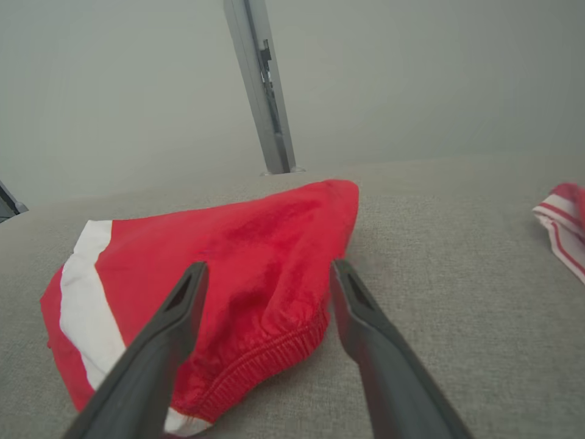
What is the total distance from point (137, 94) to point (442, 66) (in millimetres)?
612

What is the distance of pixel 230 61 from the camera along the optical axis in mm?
599

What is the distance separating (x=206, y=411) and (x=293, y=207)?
0.12m

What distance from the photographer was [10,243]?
1.290 ft

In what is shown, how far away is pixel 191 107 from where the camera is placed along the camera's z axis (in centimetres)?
66.2

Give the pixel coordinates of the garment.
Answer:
(216, 263)

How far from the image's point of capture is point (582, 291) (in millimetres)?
180

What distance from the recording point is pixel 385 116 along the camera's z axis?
610mm

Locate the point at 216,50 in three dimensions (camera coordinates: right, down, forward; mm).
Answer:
(-147, -325, 591)

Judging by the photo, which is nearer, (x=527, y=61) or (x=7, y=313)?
(x=7, y=313)

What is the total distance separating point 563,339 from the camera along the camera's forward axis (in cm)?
15.9

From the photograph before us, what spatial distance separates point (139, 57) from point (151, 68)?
3.0 centimetres

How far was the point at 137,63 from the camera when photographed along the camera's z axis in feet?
2.06

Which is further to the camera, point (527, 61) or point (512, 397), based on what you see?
point (527, 61)

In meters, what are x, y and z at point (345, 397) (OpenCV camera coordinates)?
(0.027, 0.091, 0.150)

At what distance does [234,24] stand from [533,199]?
21.50 inches

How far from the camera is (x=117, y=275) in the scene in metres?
0.17

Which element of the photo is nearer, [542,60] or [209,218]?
[209,218]
